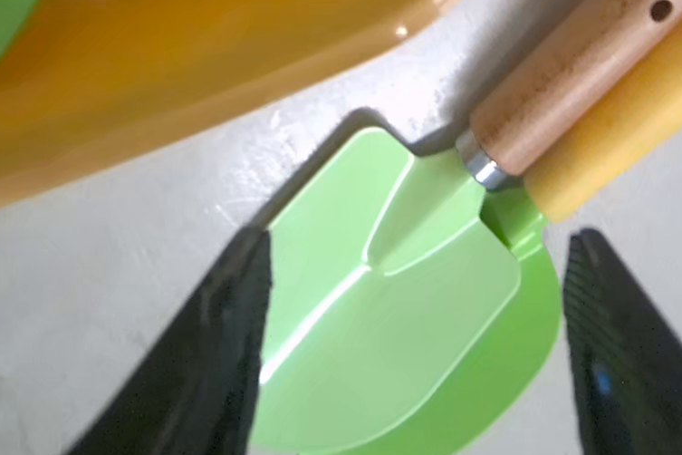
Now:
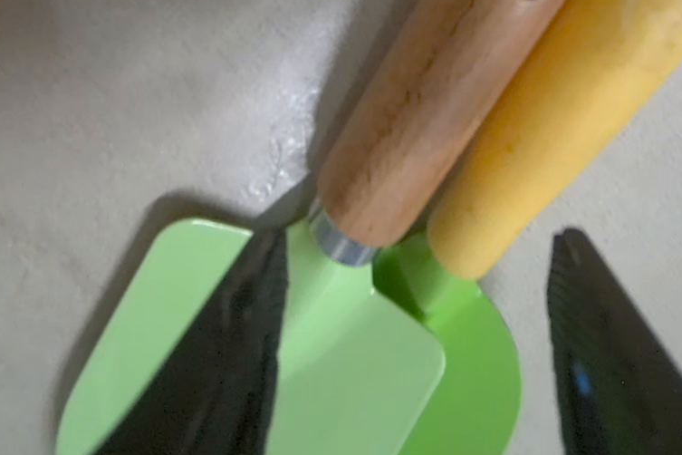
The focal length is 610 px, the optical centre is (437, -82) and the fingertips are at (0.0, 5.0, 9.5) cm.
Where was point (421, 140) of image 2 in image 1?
[565, 99]
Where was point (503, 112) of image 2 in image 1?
[612, 97]
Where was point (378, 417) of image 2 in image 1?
[460, 314]
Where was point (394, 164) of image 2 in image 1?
[541, 112]
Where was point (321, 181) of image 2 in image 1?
[475, 120]
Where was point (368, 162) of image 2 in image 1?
[522, 108]
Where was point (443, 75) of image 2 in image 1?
[591, 58]
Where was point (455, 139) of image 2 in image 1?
[583, 104]
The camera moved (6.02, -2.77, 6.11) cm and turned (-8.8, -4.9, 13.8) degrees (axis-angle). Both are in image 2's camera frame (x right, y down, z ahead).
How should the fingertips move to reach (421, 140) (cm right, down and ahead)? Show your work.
Match in image 1: (565, 99)
Lens distortion: small
Without the rotation = (565, 99) rotated by (8.8, 4.9, -13.8) degrees = (644, -37)
Shift in x = 644 − 421 = 223 px
Pixels from centre = 644 − 437 = 207 px
Depth = (focal length × move right − pixels from centre × move ahead) / shift = (610 × 6.02 − 207 × 6.11) / 223 = (3672.2 − 1264.77) / 223 = 2407.43 / 223 = 10.8 cm
Right of the camera ≈ -0.3 cm
Down from the camera ≈ 3.7 cm
From the fingertips = (right, down, depth) − fingertips = (-0.3, 3.7, 10.8) − (0.0, 5.0, 9.5) = (-0.3, -1.3, 1.3) cm
Between the fingers? no
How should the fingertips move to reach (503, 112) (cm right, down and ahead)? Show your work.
Match in image 1: (612, 97)
Lens distortion: small
Without the rotation = (612, 97) rotated by (8.8, 4.9, -13.8) degrees = (691, -49)
Shift in x = 691 − 503 = 188 px
Pixels from centre = 691 − 437 = 254 px
Depth = (focal length × move right − pixels from centre × move ahead) / shift = (610 × 6.02 − 254 × 6.11) / 188 = (3672.2 − 1551.94) / 188 = 2120.26 / 188 = 11.3 cm
Right of the camera ≈ 1.2 cm
Down from the camera ≈ 3.4 cm
From the fingertips = (right, down, depth) − fingertips = (1.2, 3.4, 11.3) − (0.0, 5.0, 9.5) = (1.2, -1.6, 1.8) cm
Between the fingers? no
